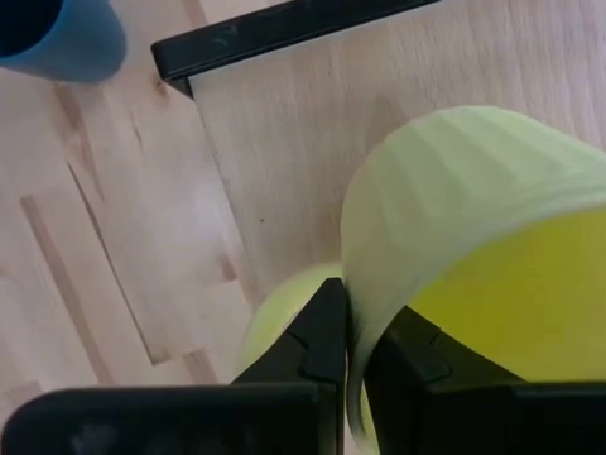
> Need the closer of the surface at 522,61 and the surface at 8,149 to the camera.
the surface at 522,61
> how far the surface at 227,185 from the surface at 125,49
~7.8 in
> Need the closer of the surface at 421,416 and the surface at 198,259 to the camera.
the surface at 421,416
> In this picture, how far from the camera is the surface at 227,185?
~6.6 in
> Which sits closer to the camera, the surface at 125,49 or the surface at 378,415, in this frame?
the surface at 378,415
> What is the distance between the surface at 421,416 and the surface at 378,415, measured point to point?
~1.0 in
